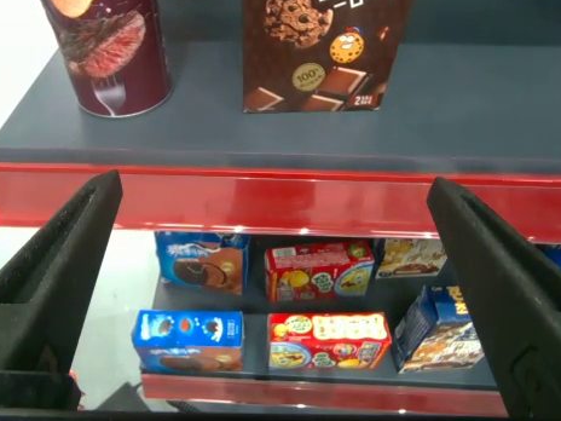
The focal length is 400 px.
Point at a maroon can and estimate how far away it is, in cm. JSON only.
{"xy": [104, 22], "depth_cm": 20.3}
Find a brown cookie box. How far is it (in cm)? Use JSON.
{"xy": [293, 26], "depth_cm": 20.9}
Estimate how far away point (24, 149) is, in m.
0.231
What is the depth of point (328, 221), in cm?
23.8
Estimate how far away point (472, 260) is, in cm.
10.4
